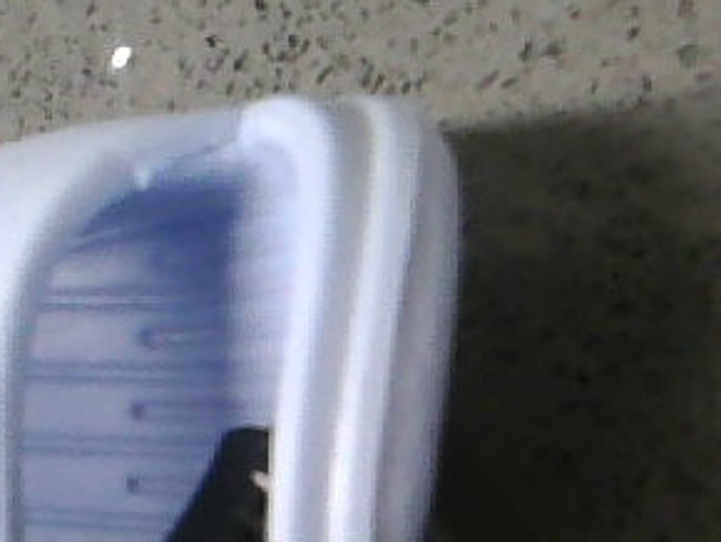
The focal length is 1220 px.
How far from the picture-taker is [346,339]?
0.324 ft

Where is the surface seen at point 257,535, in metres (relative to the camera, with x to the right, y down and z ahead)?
(-0.008, 0.020, 0.093)

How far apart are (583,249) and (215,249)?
0.166 feet

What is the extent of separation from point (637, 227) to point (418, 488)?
0.067 metres

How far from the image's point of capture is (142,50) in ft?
0.713

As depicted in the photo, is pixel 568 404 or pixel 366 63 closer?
pixel 568 404

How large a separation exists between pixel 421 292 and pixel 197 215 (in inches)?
1.53

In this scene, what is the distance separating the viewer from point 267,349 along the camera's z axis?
132 mm

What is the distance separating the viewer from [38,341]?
14.6 centimetres

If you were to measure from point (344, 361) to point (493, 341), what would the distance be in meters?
0.067

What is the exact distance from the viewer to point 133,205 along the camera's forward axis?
0.133 metres

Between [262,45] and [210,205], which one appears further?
[262,45]

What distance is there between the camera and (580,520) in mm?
150

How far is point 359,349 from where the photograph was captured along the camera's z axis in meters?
0.098

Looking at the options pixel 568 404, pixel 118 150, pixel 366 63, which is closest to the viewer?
pixel 118 150

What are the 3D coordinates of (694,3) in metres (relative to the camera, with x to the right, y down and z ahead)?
(0.043, -0.034, 0.156)

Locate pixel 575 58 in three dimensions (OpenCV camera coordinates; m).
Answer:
(0.029, -0.029, 0.165)

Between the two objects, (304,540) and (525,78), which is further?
(525,78)

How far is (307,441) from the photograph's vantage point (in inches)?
3.82

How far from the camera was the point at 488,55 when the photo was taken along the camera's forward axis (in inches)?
6.80

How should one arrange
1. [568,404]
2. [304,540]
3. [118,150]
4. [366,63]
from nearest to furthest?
1. [304,540]
2. [118,150]
3. [568,404]
4. [366,63]

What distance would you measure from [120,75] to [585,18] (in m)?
0.092

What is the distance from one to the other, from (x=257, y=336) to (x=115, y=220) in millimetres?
21
